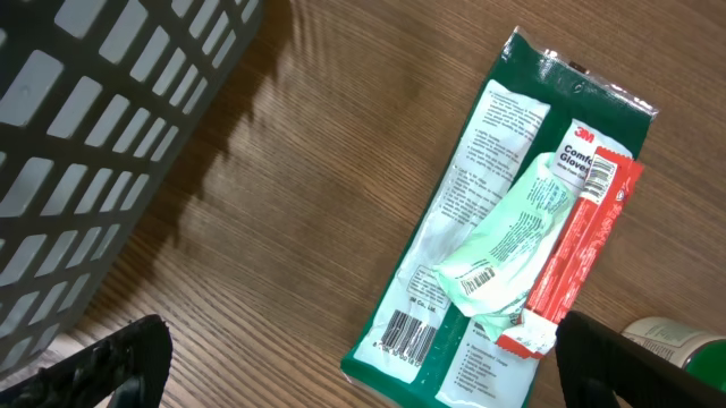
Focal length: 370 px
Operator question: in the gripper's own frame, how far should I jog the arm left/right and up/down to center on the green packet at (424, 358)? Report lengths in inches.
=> Move 1.7 inches right and 5.8 inches down.
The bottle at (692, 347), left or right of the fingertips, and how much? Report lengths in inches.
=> From here, 8.4 inches right.
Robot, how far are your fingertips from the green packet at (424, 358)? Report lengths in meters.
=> The gap is 0.196 meters.
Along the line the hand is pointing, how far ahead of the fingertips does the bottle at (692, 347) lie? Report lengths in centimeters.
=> 10.2 centimeters from the fingertips.
